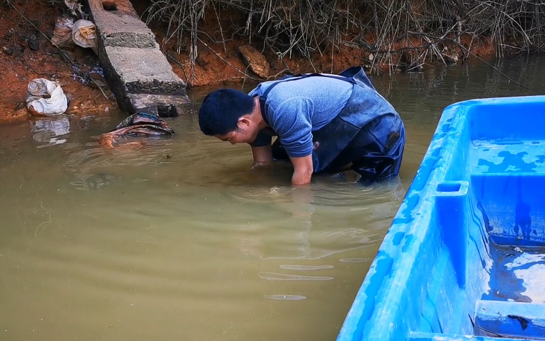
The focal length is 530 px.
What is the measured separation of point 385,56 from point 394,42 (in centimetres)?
62

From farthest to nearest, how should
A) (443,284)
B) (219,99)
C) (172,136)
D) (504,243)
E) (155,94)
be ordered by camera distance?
1. (155,94)
2. (172,136)
3. (219,99)
4. (504,243)
5. (443,284)

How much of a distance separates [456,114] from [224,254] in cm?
127

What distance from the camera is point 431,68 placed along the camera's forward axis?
8.34m

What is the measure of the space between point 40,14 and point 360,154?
530cm

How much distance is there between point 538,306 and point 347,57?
23.1 ft

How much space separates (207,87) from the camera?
6.93 metres

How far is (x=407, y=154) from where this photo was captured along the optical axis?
3793mm

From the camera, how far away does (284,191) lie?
304 centimetres

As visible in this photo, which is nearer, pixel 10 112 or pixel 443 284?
pixel 443 284

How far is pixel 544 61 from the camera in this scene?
873cm

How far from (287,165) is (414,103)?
8.35ft

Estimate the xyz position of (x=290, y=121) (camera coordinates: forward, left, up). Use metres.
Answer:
(2.73, -0.09, 0.25)

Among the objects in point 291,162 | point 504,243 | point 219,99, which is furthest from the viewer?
point 291,162

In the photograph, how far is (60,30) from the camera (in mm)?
6250

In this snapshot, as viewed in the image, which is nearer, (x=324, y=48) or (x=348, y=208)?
(x=348, y=208)

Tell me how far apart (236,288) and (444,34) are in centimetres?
713

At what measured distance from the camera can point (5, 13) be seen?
653 cm

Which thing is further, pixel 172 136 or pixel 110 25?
pixel 110 25

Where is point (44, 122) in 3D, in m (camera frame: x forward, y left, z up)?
(5.02, 2.16, 0.45)

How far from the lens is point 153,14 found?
6965 mm

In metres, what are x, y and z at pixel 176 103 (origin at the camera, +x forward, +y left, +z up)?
(5.26, 0.96, 0.67)

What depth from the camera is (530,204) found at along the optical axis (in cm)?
212
